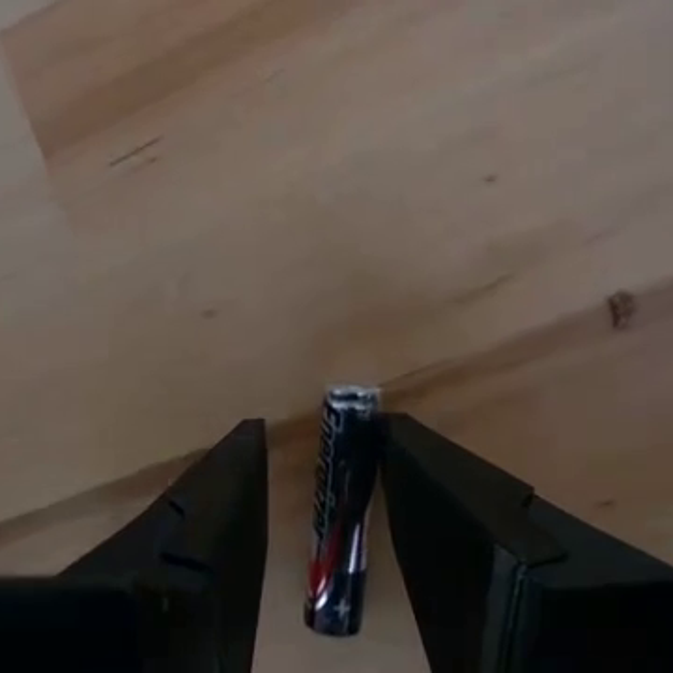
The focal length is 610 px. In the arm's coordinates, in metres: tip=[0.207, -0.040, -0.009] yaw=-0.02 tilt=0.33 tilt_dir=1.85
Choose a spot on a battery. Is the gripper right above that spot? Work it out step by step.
Battery: at (352, 436)
Going straight down, the gripper lands at: (318, 447)
Error right in the picture ~ 0.006 m
Error up in the picture ~ 0.002 m
Picture right, in the arm's axes = (cos(yaw), sin(yaw)) = (cos(-0.02), sin(-0.02)) = (1.000, -0.020)
Picture up, in the arm's axes = (-sin(yaw), cos(yaw)) = (0.020, 1.000)
Move = error right * picture right + error up * picture up = 0.006 * (1.000, -0.020) + 0.002 * (0.020, 1.000) = (0.006, 0.002) m
New position = tip + move = (0.207, -0.040) + (0.006, 0.002) = (0.213, -0.038) m
Distance to move = sqrt(0.006**2 + 0.002**2) = 0.006 m
Lined up (within 0.02 m)? 0.006 < 0.02, so yes
